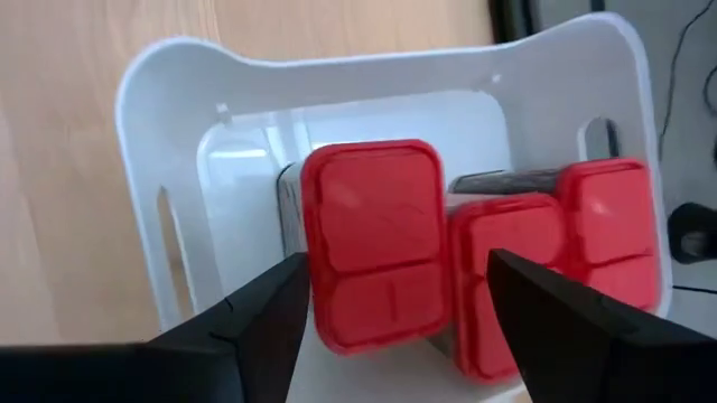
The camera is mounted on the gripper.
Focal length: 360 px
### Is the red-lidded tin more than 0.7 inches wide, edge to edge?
yes

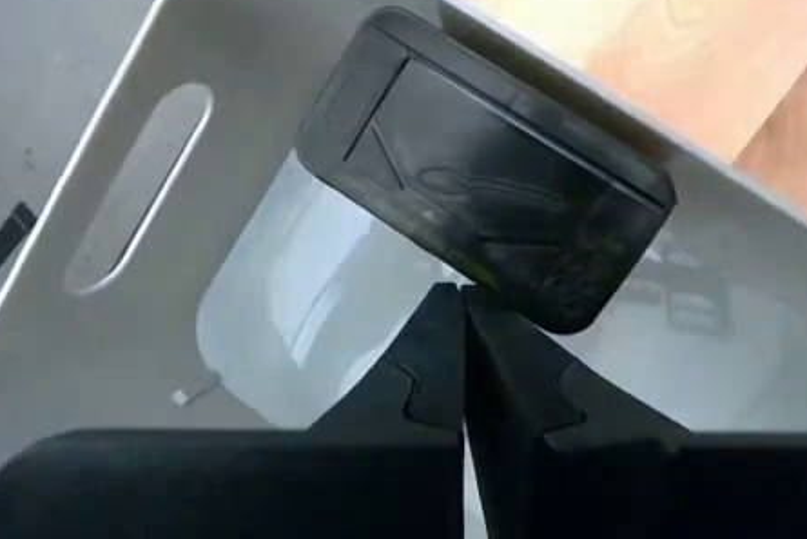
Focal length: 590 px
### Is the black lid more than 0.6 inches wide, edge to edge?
yes

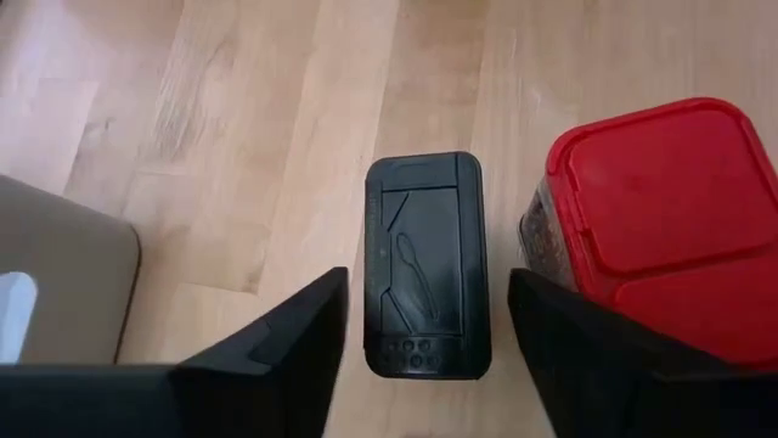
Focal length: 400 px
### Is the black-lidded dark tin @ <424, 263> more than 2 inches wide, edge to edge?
no

